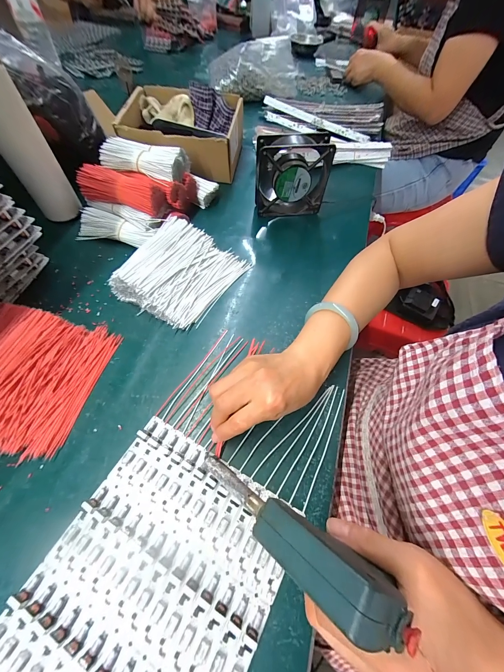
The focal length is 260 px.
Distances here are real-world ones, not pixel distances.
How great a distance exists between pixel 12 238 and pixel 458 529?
54.3 cm

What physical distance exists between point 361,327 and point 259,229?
0.267 m

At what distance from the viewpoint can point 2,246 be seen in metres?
0.326

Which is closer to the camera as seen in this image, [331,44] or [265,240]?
[265,240]

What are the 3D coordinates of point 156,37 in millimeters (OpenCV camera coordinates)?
(-402, -1252, 1074)

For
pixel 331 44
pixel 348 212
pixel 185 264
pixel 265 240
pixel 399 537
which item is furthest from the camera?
pixel 331 44

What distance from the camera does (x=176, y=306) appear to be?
0.364m

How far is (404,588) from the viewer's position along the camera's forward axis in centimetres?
16.6

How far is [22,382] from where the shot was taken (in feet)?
0.954

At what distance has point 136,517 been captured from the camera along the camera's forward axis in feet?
0.808

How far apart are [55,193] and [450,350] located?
0.605 metres

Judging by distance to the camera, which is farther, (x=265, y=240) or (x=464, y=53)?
(x=464, y=53)

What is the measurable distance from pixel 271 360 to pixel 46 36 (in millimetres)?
1219

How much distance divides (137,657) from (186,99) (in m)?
0.819

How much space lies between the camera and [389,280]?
12.51 inches

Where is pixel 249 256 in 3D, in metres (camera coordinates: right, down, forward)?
(-0.003, -0.132, 0.426)

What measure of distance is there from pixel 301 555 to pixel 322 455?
141 mm

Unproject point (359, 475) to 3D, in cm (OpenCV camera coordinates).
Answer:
(13.0, 16.8, 30.9)

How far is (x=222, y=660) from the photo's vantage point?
0.654 feet

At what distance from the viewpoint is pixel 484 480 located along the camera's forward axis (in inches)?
6.57

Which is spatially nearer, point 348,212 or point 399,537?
point 399,537

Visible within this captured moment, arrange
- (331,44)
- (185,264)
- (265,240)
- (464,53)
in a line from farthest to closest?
(331,44) → (464,53) → (265,240) → (185,264)

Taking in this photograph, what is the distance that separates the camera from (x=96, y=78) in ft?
2.684
